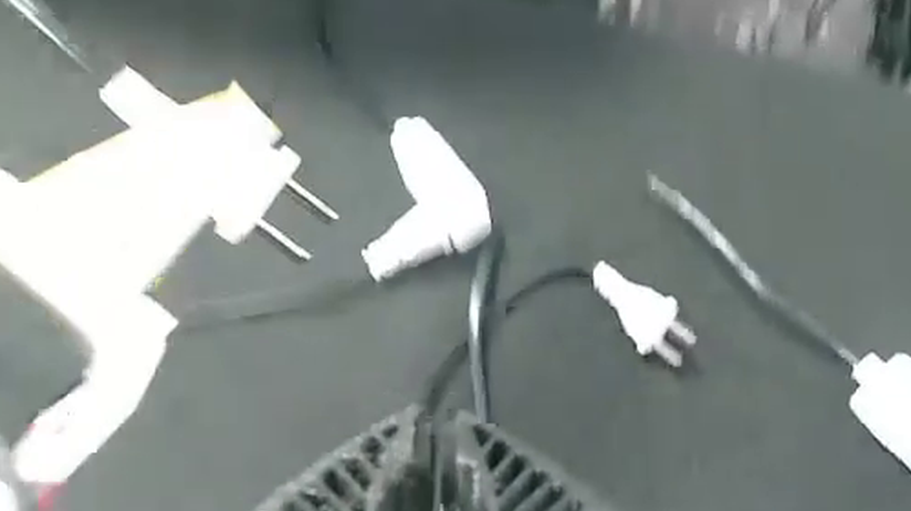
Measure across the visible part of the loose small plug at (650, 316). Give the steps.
Physical size ≈ 4.8 cm
Opposite edges: (621, 274), (682, 363)
Apparent size = sqrt((682 - 621)^2 + (363 - 274)^2) = 108 px
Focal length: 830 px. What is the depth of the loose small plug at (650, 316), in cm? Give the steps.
Distance from the camera = focal length * physical size / apparent size = 830 * 4.8 / 108 = 36.9 cm
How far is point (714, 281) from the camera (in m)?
0.379
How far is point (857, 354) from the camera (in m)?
0.365
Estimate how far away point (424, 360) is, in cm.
37.0
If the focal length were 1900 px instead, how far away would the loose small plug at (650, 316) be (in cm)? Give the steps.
Distance from the camera = focal length * physical size / apparent size = 1900 * 4.8 / 108 = 84.4 cm
